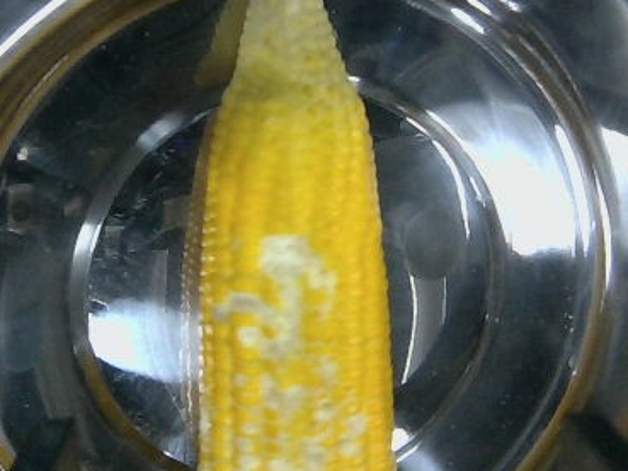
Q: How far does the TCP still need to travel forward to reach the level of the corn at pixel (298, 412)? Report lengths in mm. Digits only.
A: 24
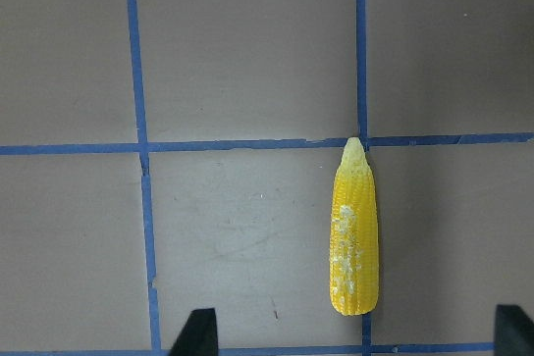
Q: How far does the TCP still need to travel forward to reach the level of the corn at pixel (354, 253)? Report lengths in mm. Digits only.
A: 309
